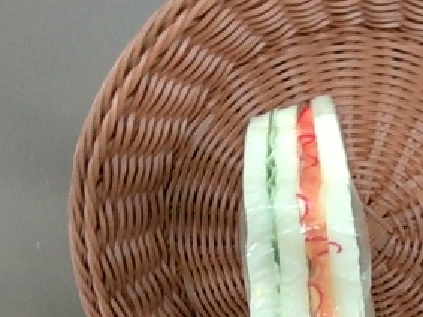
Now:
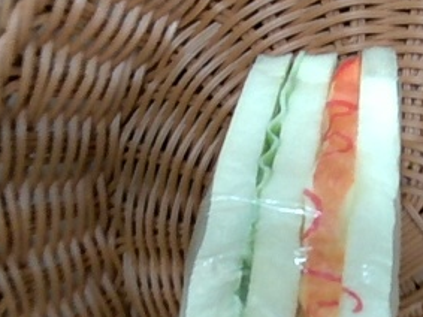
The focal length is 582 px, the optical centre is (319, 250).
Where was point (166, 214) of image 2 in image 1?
[206, 243]
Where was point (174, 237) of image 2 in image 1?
[214, 256]
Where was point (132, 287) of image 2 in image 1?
[193, 298]
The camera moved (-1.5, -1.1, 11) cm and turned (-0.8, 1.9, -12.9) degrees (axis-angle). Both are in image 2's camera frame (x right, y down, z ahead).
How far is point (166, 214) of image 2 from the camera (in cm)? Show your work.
Same point in image 1: (206, 243)
Lens distortion: small
Corrected for the turn = (206, 243) rotated by (0.8, -1.9, 12.9) degrees = (191, 207)
Disparity in x = 191 - 166 = 25 px
Pixels from centre = 191 - 319 = -128 px
Depth = (focal length × move right - pixels from centre × move ahead) / disparity = (582 × (-1.5) - (-128) × 11) / 25 = (-873 - (-1408)) / 25 = 535 / 25 = 21.4 cm
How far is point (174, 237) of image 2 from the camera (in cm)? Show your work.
Same point in image 1: (214, 256)
Lens distortion: small
Corrected for the turn = (214, 256) rotated by (0.8, -1.9, 12.9) degrees = (196, 222)
Disparity in x = 196 - 174 = 22 px
Pixels from centre = 196 - 319 = -123 px
Depth = (focal length × move right - pixels from centre × move ahead) / disparity = (582 × (-1.5) - (-123) × 11) / 22 = (-873 - (-1353)) / 22 = 480 / 22 = 21.8 cm
